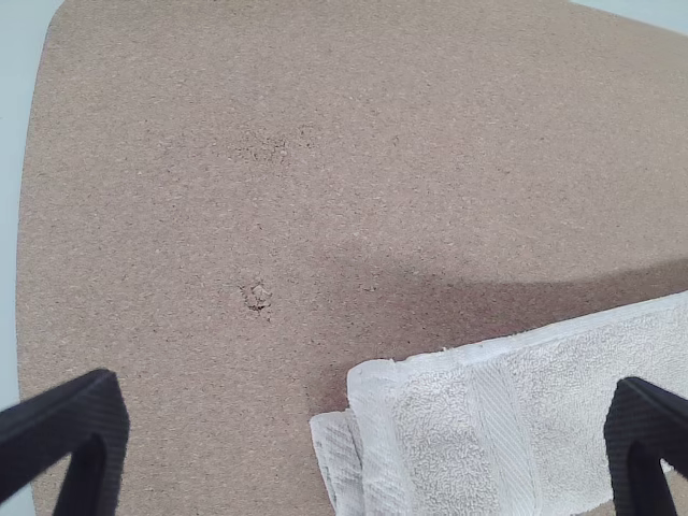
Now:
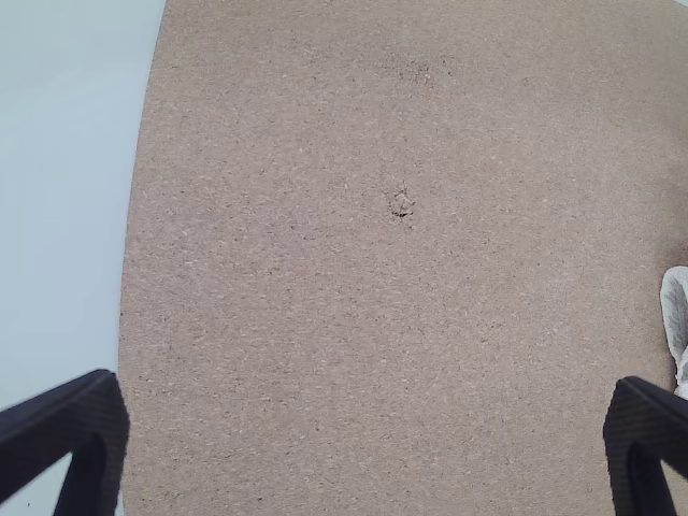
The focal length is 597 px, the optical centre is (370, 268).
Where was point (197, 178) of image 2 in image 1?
[68, 289]
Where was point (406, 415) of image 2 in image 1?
[279, 499]
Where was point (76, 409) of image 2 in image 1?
on the gripper
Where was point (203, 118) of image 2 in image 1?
[69, 227]
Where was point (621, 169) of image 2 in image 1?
[510, 222]
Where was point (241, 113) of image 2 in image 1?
[101, 218]
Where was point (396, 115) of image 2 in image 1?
[250, 202]
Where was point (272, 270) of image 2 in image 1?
[141, 373]
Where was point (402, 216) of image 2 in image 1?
[260, 309]
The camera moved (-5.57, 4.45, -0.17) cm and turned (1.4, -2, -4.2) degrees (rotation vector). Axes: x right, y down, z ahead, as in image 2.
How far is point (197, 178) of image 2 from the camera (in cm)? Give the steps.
Match in image 1: (68, 289)
Lens distortion: too large to triangulate
Estimated depth ≈ 24.6 cm
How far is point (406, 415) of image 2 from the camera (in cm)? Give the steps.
Match in image 1: (279, 499)
Lens distortion: too large to triangulate
Estimated depth ≈ 24.7 cm
